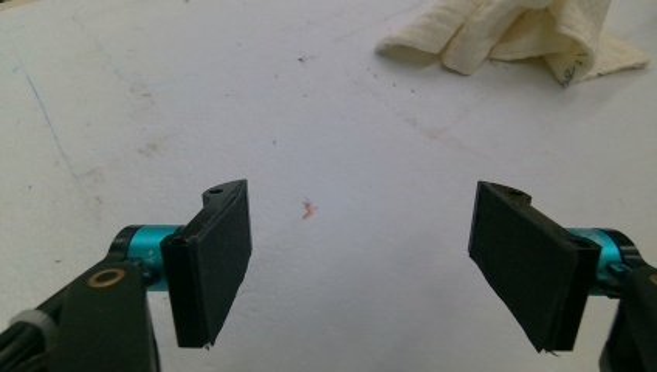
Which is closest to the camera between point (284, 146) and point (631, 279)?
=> point (631, 279)
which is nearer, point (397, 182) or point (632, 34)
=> point (397, 182)
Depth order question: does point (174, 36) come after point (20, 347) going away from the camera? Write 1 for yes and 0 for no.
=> 1
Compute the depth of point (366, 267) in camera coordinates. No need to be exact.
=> about 16 centimetres
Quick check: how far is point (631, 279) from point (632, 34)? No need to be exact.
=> about 32 centimetres
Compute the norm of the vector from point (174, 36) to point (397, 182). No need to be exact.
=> about 23 centimetres
